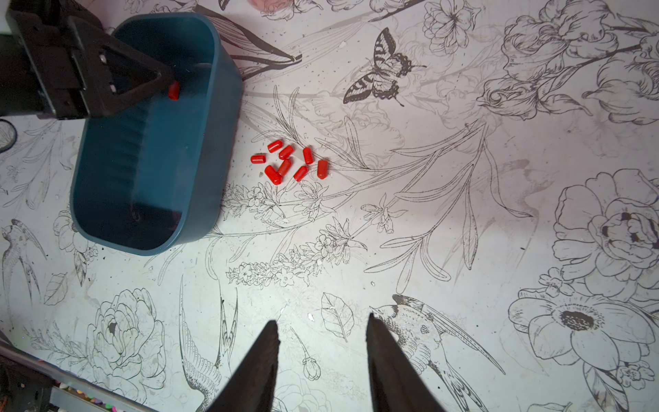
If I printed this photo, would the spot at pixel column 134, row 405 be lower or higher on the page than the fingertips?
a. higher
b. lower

b

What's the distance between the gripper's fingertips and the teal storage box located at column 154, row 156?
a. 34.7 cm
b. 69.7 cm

a

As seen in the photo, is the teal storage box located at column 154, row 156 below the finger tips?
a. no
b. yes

a

